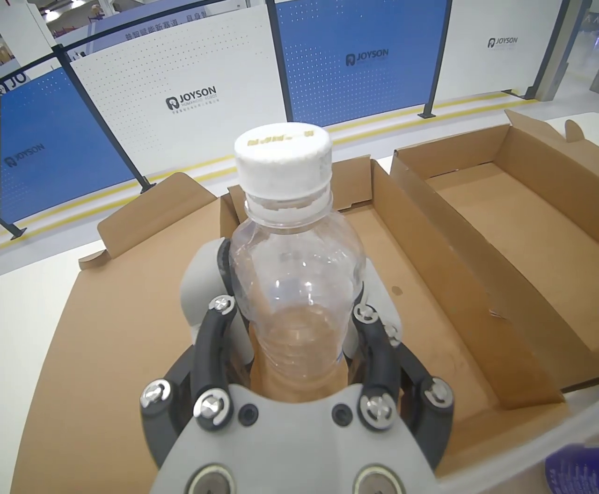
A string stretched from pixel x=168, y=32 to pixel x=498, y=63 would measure 9.8 feet.
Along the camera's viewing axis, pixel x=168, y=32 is 4.6 feet out.
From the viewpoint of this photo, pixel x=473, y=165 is 1.2 feet away.
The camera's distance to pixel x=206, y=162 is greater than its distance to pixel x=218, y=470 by 6.9 feet.
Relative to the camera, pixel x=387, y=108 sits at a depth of 7.1 feet.
